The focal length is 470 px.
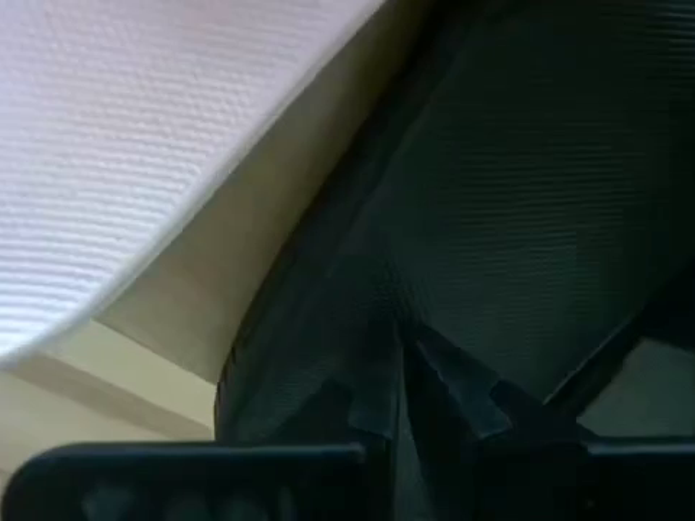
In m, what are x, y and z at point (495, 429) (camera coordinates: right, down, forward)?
(0.019, 0.021, 0.059)

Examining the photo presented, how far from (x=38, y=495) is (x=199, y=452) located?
0.013 metres

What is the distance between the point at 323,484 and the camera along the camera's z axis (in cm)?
3.5

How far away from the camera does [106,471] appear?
3.5cm

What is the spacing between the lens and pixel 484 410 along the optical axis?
64mm

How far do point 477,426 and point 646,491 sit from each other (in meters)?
0.027

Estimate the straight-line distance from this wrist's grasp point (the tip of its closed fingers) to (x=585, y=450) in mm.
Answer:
73

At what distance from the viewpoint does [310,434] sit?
60mm

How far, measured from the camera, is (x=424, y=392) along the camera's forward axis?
0.083m

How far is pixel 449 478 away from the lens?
0.234ft

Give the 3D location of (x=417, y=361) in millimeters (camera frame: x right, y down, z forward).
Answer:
(13, 19, 86)

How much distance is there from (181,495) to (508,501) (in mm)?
34

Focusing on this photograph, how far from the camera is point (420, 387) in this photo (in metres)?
0.086

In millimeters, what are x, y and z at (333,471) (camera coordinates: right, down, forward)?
(-1, 16, 35)

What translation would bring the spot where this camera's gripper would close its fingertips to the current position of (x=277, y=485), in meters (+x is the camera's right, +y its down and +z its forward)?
(-0.020, -0.002, -0.073)

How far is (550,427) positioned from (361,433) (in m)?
0.024

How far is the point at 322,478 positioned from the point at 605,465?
0.021 metres

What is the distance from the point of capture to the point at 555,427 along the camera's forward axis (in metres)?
0.059

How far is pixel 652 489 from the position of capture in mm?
35
